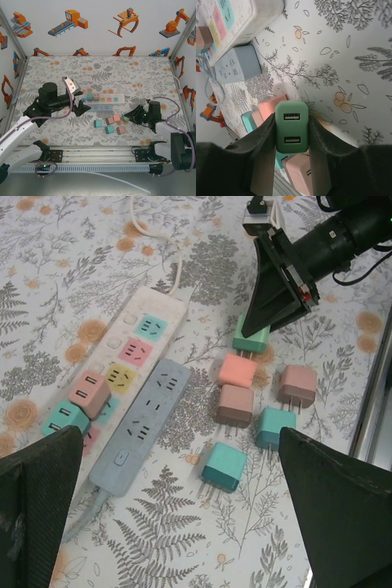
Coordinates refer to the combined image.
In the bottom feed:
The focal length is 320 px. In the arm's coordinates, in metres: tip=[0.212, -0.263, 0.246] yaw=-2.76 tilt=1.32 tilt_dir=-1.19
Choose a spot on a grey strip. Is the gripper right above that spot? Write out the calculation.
Grey strip: at (147, 403)
Going straight down, the gripper lands at: (177, 499)
Error right in the picture ≈ -0.036 m
Error up in the picture ≈ 0.105 m
Picture right, in the arm's axes = (cos(yaw), sin(yaw)) = (cos(-2.76), sin(-2.76)) = (-0.928, -0.372)
Picture up, in the arm's axes = (-sin(yaw), cos(yaw)) = (0.372, -0.928)
Move = error right · picture right + error up · picture up = -0.036 · (-0.928, -0.372) + 0.105 · (0.372, -0.928) = (0.072, -0.084) m
New position = tip + move = (0.212, -0.263) + (0.072, -0.084) = (0.284, -0.347) m
Length of the move = √(0.072² + (-0.084)²) = 0.111 m
Lined up (within 0.02 m)? 0.111 ≥ 0.02, so no
